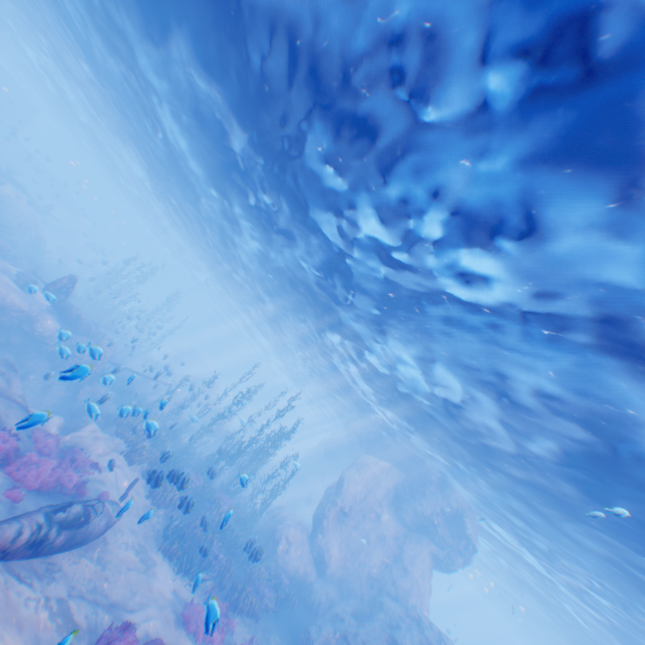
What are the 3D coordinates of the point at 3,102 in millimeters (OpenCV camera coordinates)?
(-42839, -29574, 43312)

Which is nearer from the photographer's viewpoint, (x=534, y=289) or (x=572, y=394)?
(x=534, y=289)

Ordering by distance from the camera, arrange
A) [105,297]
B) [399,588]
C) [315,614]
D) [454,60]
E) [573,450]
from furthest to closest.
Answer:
[105,297] → [399,588] → [315,614] → [573,450] → [454,60]

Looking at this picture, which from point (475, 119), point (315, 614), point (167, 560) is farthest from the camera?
point (315, 614)

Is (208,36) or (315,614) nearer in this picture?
(208,36)

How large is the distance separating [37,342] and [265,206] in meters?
16.5

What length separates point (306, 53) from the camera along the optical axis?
7.93 metres

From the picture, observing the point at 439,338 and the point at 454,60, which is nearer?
the point at 454,60

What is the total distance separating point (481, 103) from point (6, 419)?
50.6 ft

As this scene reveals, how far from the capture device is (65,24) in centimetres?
1939

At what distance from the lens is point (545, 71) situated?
4.91 meters

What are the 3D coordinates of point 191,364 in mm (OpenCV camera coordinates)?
(-19311, 6189, 47719)

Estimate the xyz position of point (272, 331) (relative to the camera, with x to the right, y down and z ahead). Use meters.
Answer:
(-5.59, 0.96, 36.12)

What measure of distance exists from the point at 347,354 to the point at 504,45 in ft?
58.4

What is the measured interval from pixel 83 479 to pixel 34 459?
6.83 feet

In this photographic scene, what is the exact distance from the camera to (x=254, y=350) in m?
64.9

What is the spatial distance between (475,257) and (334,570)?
2059 centimetres

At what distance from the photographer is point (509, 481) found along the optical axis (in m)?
15.9

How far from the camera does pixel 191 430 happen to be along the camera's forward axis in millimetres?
29719

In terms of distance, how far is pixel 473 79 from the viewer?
5.69 meters

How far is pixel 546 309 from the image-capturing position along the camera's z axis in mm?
7742

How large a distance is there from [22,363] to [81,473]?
1106 centimetres

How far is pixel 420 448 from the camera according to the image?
23.8 meters
